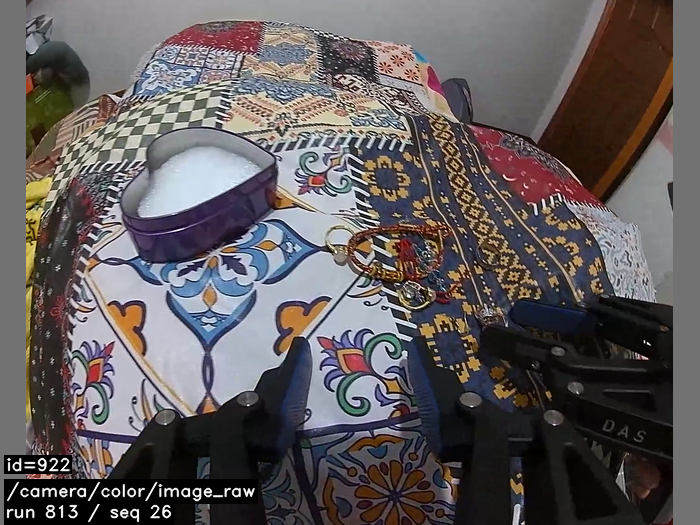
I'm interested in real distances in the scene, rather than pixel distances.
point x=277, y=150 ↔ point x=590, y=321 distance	10.2 inches.
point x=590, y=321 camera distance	4.9 inches.
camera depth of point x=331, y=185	8.4 inches.
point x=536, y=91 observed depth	55.8 inches.
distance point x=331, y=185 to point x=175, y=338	6.1 inches.
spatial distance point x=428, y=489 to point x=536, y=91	89.1 inches.
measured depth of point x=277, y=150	8.5 inches.
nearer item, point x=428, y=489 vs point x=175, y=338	Point x=428, y=489.
